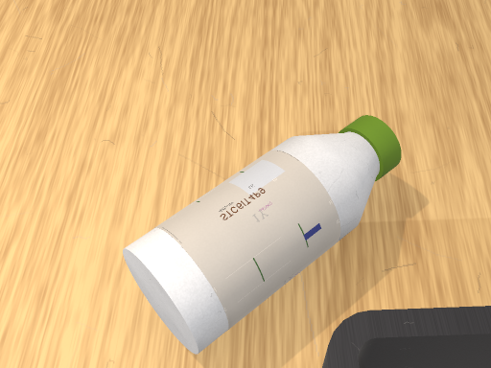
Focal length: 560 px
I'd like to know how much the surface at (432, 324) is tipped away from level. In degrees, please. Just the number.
0

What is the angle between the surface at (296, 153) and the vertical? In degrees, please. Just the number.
76

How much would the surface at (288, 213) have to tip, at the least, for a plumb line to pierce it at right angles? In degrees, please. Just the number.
30

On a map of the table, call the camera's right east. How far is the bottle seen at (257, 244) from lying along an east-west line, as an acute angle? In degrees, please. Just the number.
40

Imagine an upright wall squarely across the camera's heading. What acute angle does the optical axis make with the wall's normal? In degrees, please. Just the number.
53

